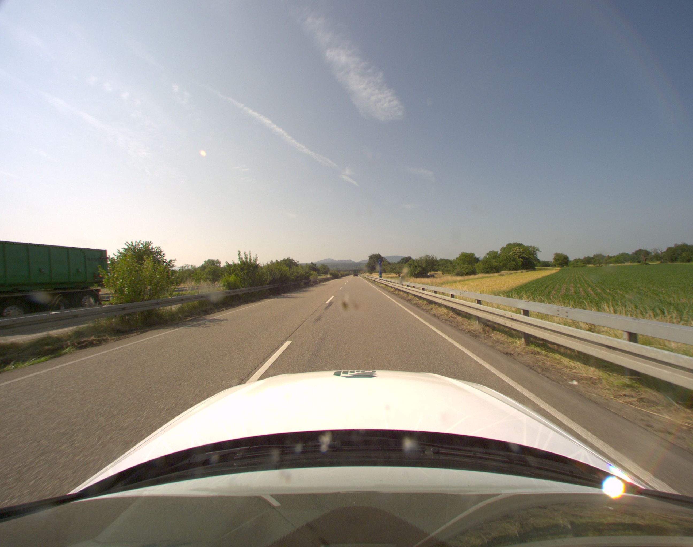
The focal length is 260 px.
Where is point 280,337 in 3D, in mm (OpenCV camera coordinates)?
(-1722, 1571, 6271)

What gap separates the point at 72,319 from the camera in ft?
21.0

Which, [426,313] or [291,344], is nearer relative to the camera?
[291,344]

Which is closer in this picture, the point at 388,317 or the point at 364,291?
the point at 388,317

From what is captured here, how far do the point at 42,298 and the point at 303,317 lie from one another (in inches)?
460

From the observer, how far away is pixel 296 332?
6.86 meters

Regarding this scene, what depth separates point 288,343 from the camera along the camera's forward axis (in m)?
5.73

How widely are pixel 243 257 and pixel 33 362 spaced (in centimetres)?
1357

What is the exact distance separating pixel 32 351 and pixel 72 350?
919 mm

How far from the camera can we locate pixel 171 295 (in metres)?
9.92

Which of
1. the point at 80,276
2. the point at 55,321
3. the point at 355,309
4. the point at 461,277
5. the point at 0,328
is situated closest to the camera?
the point at 0,328

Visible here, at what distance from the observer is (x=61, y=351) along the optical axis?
5.46 metres

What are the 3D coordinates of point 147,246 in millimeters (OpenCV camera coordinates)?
(-42590, -5319, 54207)

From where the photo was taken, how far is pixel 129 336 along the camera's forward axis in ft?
24.3

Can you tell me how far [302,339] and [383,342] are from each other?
190cm

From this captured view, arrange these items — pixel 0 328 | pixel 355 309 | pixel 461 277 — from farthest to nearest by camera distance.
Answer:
1. pixel 461 277
2. pixel 355 309
3. pixel 0 328

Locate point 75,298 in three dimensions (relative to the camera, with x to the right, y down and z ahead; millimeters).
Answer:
(-13450, 1283, 12653)

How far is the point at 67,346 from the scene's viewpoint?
6144 millimetres

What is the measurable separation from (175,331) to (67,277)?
9.96 metres

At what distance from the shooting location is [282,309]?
449 inches

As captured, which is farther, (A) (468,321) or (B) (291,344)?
(A) (468,321)

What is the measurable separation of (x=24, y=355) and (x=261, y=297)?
1270cm

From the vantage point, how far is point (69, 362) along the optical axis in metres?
4.64
